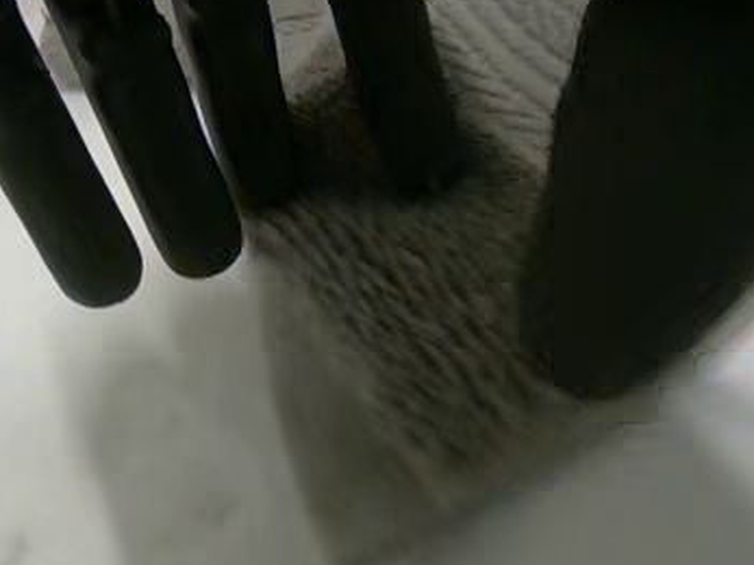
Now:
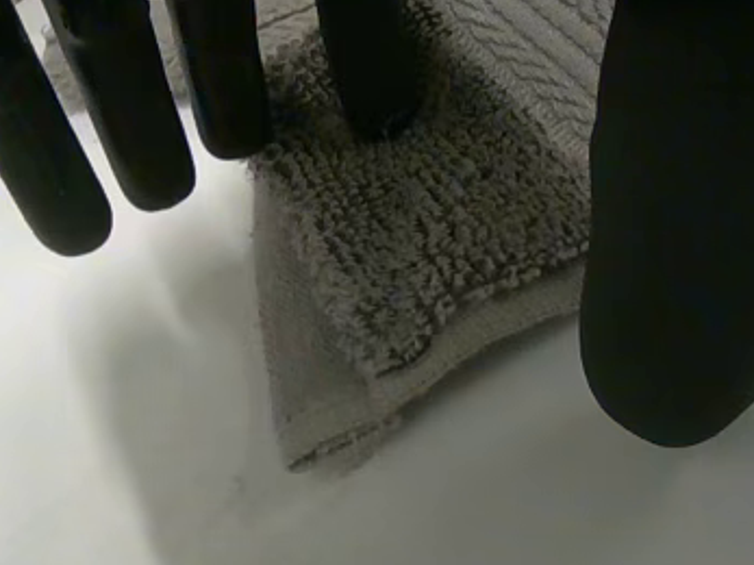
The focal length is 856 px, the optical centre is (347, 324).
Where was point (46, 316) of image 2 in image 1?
[25, 276]
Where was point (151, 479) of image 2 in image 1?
[105, 418]
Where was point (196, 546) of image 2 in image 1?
[138, 474]
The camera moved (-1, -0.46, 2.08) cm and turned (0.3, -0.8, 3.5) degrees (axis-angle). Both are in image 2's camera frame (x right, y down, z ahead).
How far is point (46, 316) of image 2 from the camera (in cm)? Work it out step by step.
In image 1: (25, 276)
Lens distortion: small
Corrected for the turn = (25, 276) rotated by (-0.3, 0.8, -3.5) degrees = (36, 300)
Shift in y = 300 - 316 = -16 px
Pixels from centre = 300 - 324 = -24 px
Depth = (focal length * move down - pixels from centre * move ahead) / shift = (856 * (-0.46) - (-24) * 2.08) / (-16) = (-393.76 - (-49.92)) / (-16) = -343.84 / (-16) = 21.5 cm
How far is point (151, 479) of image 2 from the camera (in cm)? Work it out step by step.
In image 1: (105, 418)
Lens distortion: small
Corrected for the turn = (105, 418) rotated by (-0.3, 0.8, -3.5) degrees = (124, 436)
Shift in y = 436 - 479 = -43 px
Pixels from centre = 436 - 324 = 112 px
Depth = (focal length * move down - pixels from centre * move ahead) / shift = (856 * (-0.46) - 112 * 2.08) / (-43) = (-393.76 - 232.96) / (-43) = -626.72 / (-43) = 14.6 cm
